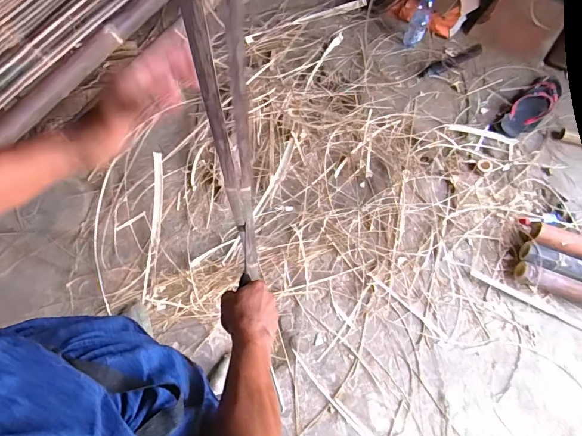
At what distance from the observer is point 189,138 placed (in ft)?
4.615

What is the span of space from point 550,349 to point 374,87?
1071mm

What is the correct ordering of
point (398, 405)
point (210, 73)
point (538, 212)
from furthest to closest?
point (538, 212) → point (398, 405) → point (210, 73)

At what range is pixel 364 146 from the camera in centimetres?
142.1

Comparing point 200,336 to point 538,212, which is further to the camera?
point 538,212

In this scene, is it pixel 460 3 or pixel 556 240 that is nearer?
pixel 556 240

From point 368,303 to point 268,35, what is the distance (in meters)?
1.104

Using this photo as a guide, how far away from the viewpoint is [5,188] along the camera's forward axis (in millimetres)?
328

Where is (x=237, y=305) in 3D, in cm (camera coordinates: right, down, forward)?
(-7.4, 12.0, 54.2)

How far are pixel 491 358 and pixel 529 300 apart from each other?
0.765 feet

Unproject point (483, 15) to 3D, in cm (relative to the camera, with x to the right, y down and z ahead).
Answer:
(73.5, -77.6, 150.7)

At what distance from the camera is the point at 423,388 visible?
47.29 inches

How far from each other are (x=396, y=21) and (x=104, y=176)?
4.220 ft

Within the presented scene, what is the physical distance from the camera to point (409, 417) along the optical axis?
3.867ft

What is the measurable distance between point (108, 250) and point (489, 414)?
1.301 meters

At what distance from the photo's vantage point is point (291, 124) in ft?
4.654

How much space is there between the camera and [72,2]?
126.2cm

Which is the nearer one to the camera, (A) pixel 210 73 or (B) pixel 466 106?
(A) pixel 210 73

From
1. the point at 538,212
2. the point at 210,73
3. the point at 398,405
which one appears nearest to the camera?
the point at 210,73

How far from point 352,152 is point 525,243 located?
2.147ft

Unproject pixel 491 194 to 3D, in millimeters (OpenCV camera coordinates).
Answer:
(712, -84, 1398)

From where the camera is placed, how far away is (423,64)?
1.537 m

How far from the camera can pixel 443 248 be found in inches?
52.83
